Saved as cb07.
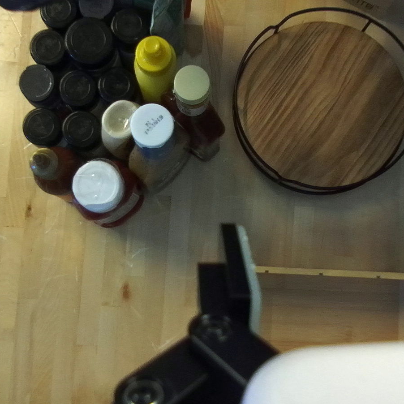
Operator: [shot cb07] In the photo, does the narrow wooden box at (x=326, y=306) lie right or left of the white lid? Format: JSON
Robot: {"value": "right"}
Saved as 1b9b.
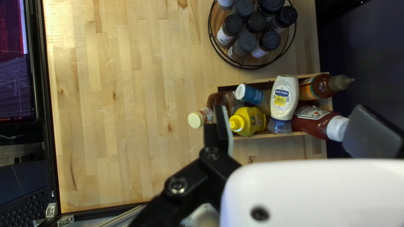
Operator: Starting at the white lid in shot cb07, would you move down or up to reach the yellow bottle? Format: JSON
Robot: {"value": "up"}
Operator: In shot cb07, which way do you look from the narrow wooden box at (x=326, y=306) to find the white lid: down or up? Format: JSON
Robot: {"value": "up"}
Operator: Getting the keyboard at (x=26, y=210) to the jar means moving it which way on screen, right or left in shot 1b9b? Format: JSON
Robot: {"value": "right"}
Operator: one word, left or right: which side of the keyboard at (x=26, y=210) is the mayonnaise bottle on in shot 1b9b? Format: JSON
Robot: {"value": "right"}
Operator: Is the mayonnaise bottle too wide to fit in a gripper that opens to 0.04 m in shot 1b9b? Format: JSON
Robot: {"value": true}
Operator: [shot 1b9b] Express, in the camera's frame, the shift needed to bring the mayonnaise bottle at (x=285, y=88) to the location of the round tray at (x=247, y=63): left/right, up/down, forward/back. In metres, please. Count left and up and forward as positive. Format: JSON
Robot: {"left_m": 0.063, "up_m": 0.081, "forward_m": 0.108}
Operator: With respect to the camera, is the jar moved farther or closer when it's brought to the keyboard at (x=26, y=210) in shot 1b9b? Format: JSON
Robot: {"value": "farther"}
